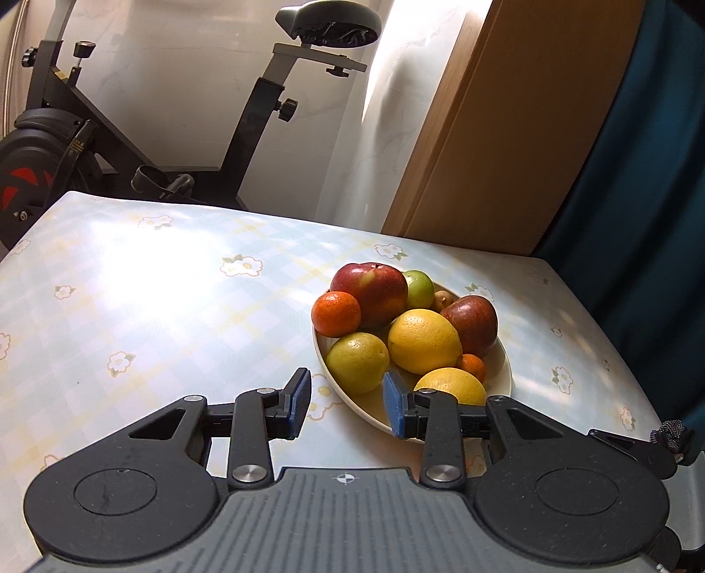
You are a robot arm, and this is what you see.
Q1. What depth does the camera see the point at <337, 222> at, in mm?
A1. about 871 millimetres

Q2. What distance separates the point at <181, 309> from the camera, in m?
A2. about 0.268 metres

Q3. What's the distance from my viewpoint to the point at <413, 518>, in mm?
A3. about 46 millimetres

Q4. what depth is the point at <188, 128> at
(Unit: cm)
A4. about 81.3 centimetres

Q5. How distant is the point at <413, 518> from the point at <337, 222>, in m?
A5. about 0.861 metres

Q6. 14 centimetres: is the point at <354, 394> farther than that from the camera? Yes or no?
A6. yes

